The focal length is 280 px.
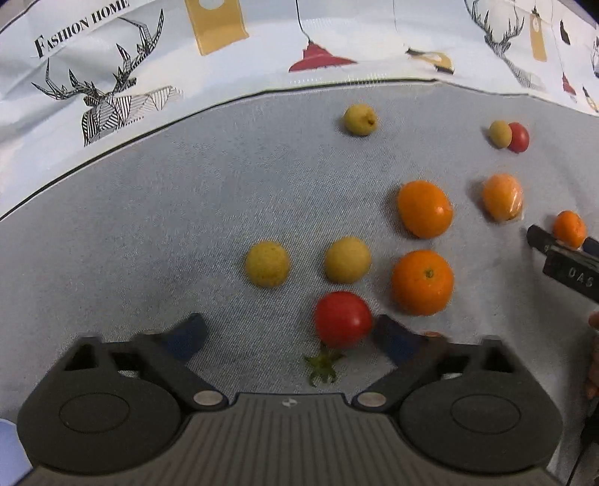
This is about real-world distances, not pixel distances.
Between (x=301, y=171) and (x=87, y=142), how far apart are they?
0.234 metres

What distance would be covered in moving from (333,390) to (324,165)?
147 mm

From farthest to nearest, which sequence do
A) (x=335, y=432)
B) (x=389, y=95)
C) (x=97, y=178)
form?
(x=389, y=95) > (x=97, y=178) > (x=335, y=432)

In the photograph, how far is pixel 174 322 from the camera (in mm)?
150

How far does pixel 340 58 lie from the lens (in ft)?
0.838

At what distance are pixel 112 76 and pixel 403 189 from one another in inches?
13.28

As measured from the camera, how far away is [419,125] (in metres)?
0.210

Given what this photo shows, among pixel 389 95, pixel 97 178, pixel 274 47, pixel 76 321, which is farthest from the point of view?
pixel 274 47

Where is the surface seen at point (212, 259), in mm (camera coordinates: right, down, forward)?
(-49, 6, 166)

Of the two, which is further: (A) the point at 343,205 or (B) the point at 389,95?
(B) the point at 389,95

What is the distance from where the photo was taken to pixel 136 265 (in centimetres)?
16.5

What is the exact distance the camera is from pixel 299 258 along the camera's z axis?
16.5 centimetres

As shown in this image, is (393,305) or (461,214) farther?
(461,214)

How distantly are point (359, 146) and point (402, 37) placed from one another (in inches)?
9.30

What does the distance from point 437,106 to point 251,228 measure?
0.716ft

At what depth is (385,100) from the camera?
22.3 centimetres

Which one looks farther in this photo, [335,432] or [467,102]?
[467,102]

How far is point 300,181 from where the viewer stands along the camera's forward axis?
0.613 feet

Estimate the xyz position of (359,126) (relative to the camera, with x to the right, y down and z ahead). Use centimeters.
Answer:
(5.3, -9.6, 19.7)

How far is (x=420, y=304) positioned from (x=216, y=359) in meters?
0.116

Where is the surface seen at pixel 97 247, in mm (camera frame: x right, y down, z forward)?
(-145, -2, 171)

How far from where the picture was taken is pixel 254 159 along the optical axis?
196 mm

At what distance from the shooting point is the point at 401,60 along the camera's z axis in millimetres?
253
